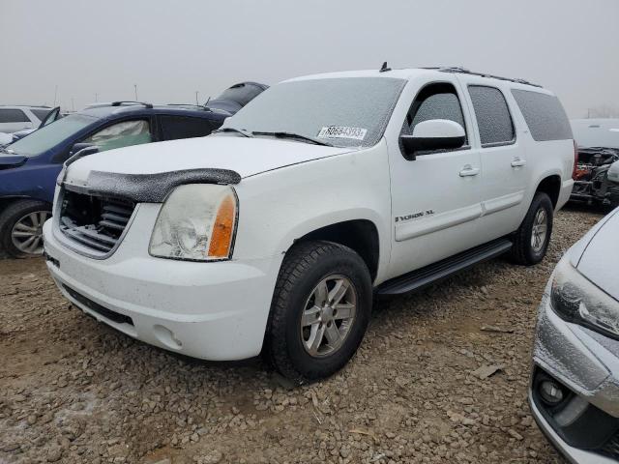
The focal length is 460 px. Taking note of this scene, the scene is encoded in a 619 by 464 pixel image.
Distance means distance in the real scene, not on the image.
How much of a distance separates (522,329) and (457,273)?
0.56 metres

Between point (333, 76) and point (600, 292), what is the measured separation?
2.35 meters

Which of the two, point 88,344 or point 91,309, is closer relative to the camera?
point 91,309

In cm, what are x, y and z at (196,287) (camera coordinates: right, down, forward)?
(-45, 22, 184)

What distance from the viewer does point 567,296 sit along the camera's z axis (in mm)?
1640

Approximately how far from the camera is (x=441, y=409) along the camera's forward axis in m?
2.28

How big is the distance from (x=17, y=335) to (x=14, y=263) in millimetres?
1673

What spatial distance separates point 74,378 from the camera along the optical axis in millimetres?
2441

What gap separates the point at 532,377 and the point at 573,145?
12.5ft

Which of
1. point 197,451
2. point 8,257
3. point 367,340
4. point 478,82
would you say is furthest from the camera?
point 8,257

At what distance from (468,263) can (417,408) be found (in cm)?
141

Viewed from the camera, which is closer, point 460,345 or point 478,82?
point 460,345

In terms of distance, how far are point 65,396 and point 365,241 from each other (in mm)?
1738

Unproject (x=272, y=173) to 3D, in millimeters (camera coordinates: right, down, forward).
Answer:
(-167, -263, 2070)

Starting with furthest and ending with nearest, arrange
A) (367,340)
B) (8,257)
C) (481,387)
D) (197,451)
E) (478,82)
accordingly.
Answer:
(8,257) > (478,82) > (367,340) > (481,387) > (197,451)

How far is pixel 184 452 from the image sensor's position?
1.96 m

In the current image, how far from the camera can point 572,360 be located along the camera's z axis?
5.03ft

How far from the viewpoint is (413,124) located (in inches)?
114

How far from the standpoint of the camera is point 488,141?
3.46 m

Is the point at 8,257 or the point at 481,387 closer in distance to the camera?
the point at 481,387

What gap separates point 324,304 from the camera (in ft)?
7.74

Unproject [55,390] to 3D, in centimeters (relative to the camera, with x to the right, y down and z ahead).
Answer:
(-129, 80, 235)

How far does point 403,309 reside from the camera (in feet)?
11.1
